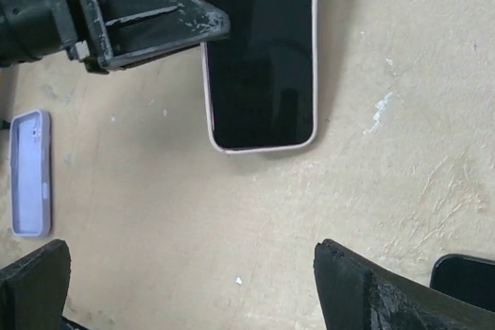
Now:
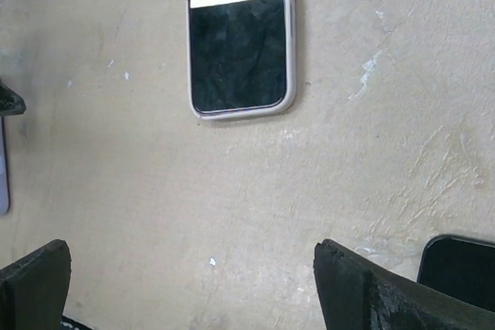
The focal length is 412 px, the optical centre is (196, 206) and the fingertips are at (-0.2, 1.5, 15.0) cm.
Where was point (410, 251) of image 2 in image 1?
[421, 270]
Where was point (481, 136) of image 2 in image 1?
[481, 166]
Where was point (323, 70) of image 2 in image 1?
[340, 109]
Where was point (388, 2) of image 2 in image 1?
[396, 51]
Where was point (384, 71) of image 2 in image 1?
[394, 109]
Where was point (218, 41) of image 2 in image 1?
[245, 83]
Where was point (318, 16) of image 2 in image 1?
[335, 63]
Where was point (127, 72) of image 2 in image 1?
[165, 109]
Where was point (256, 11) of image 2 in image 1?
[280, 58]
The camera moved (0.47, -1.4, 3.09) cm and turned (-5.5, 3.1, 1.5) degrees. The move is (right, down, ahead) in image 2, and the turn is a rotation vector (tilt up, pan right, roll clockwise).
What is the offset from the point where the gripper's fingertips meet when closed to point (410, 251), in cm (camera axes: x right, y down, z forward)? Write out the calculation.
Same point in image 1: (421, 270)
Lens distortion: small
Without the rotation = (421, 270) rotated by (5.5, -3.1, -1.5) degrees = (392, 223)
Shift in y = 223 - 251 = -28 px
Pixels from centre = 223 - 206 = 17 px
Depth = (focal length * move down - pixels from centre * move ahead) / shift = (412 * (-1.4) - 17 * 3.09) / (-28) = (-576.8 - 52.53) / (-28) = -629.33 / (-28) = 22.5 cm
Right of the camera = (x - centre x) * depth / focal length = (410 - 196) * 22.5 / 412 = 11.7 cm
Down from the camera = (y - centre y) * depth / focal length = (251 - 206) * 22.5 / 412 = 2.5 cm
Offset = (right, down, depth) - fingertips = (11.7, 2.5, 22.5) - (-0.2, 1.5, 15.0) = (11.9, 1.0, 7.5) cm
If I closed now, would that point be between the fingertips? no
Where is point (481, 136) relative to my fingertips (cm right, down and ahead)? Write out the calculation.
Same point in image 1: (481, 166)
Lens distortion: small
Without the rotation = (481, 166) rotated by (5.5, -3.1, -1.5) degrees = (451, 121)
Shift in x = 451 - 481 = -30 px
Pixels from centre = 451 - 196 = 255 px
Depth = (focal length * move right - pixels from centre * move ahead) / shift = (412 * 0.47 - 255 * 3.09) / (-30) = (193.64 - 787.95) / (-30) = -594.31 / (-30) = 19.8 cm
Right of the camera ≈ 13.9 cm
Down from the camera ≈ -3.4 cm
Offset = (right, down, depth) - fingertips = (13.9, -3.4, 19.8) - (-0.2, 1.5, 15.0) = (14.1, -4.9, 4.8) cm
If I closed now, would that point be between the fingertips? no
